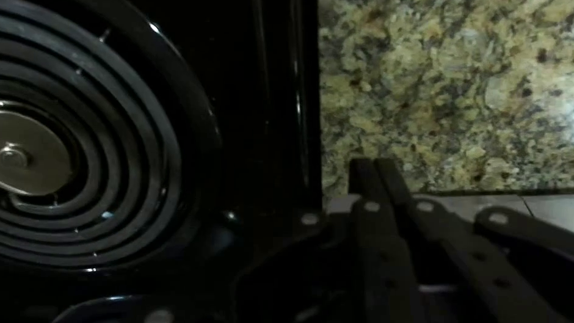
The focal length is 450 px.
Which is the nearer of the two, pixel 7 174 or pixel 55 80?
pixel 55 80

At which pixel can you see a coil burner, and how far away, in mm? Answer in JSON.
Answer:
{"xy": [24, 150], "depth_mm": 250}

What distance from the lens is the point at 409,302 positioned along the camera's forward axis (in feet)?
0.269

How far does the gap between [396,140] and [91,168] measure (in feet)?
0.657

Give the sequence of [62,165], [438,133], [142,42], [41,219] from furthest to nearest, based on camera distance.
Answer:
[438,133]
[41,219]
[62,165]
[142,42]

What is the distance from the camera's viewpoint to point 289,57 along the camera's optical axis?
227mm

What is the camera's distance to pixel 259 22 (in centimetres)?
21.3

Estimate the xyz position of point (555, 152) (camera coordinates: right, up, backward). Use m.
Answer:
(0.194, 0.007, -0.320)

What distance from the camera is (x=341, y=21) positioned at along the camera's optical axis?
0.270m

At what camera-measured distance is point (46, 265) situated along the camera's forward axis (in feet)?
1.036

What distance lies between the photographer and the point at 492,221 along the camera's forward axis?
0.118 meters

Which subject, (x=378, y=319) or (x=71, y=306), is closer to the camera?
(x=378, y=319)

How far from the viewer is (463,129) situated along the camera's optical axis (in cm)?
31.2

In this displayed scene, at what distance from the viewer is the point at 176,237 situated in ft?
0.964

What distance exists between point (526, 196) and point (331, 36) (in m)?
0.175

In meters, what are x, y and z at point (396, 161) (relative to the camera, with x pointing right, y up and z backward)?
(0.081, 0.000, -0.331)

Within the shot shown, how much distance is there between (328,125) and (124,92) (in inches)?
5.59

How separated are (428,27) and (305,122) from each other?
0.319ft
